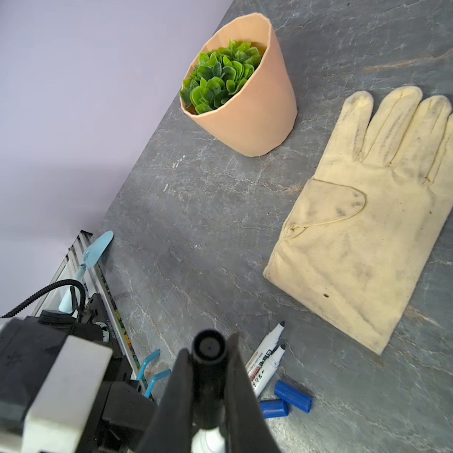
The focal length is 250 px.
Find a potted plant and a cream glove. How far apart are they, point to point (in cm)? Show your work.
Potted plant: pixel (241, 106), depth ≈ 28.6 cm
Cream glove: pixel (362, 227), depth ≈ 26.3 cm
Offset across the image ≈ 17.6 cm
Depth offset = 28.6 − 26.3 = 2.3 cm
Total distance = √(offset across the image² + depth offset²) = √(17.6² + 2.3²) = 17.7 cm
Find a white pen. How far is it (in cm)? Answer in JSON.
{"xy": [268, 343], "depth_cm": 27.8}
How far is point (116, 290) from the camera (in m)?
0.51
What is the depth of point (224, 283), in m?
0.35
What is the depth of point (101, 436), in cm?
15.3
